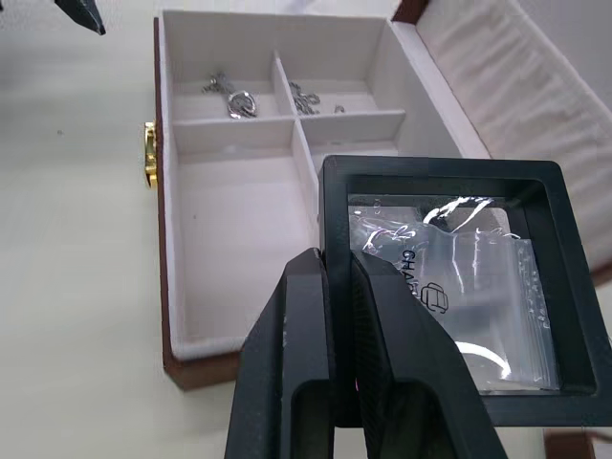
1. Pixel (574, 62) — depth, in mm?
178 mm
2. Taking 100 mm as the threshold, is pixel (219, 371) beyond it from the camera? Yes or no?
yes
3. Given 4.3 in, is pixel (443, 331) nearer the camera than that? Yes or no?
yes
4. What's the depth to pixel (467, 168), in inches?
4 in
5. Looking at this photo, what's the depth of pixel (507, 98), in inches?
8 in
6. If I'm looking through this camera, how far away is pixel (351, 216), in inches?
4 in
